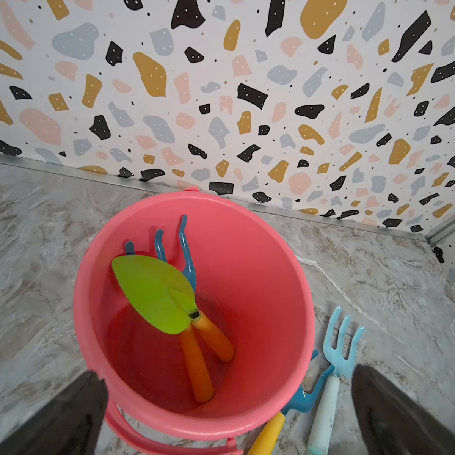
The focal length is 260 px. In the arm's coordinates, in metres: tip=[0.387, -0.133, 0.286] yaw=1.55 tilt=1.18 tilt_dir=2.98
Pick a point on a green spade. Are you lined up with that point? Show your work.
Green spade: at (152, 291)
Where the gripper would land, going straight down: (181, 415)
Error right in the picture ≈ -0.032 m
Error up in the picture ≈ 0.099 m
Picture right, in the arm's axes = (cos(yaw), sin(yaw)) = (cos(1.55), sin(1.55)) = (0.021, 1.000)
Picture up, in the arm's axes = (-sin(yaw), cos(yaw)) = (-1.000, 0.021)
Move = error right × picture right + error up × picture up = -0.032 × (0.021, 1.000) + 0.099 × (-1.000, 0.021) = (-0.100, -0.030) m
New position = tip + move = (0.387, -0.133) + (-0.100, -0.030) = (0.287, -0.163) m
Length of the move = √((-0.100)² + (-0.030)²) = 0.104 m
Lined up (within 0.02 m)? 0.104 ≥ 0.02, so no
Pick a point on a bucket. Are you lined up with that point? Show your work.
Bucket: at (267, 252)
Where the gripper would land, going straight down: (181, 415)
Error right in the picture ≈ 0.082 m
Error up in the picture ≈ 0.150 m
Picture right, in the arm's axes = (cos(yaw), sin(yaw)) = (cos(1.55), sin(1.55)) = (0.021, 1.000)
Picture up, in the arm's axes = (-sin(yaw), cos(yaw)) = (-1.000, 0.021)
Move = error right × picture right + error up × picture up = 0.082 × (0.021, 1.000) + 0.150 × (-1.000, 0.021) = (-0.148, 0.085) m
New position = tip + move = (0.387, -0.133) + (-0.148, 0.085) = (0.239, -0.048) m
Length of the move = √((-0.148)² + 0.085²) = 0.171 m
Lined up (within 0.02 m)? 0.171 ≥ 0.02, so no
